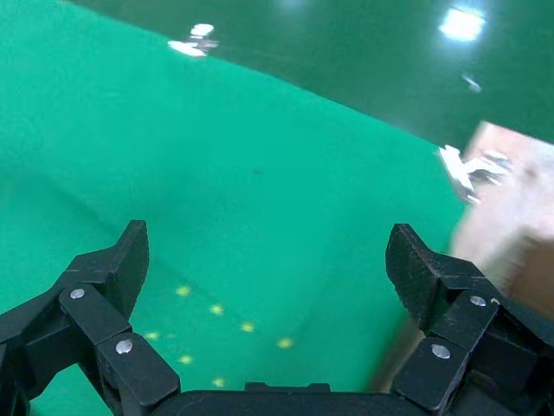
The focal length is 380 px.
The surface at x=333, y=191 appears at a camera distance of 51.3 cm.
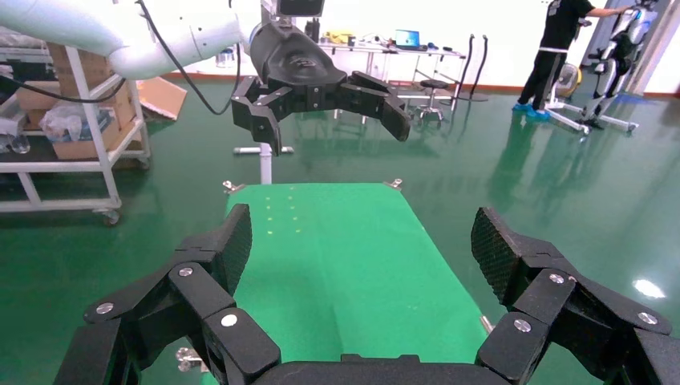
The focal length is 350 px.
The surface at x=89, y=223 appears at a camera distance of 170.7 cm.
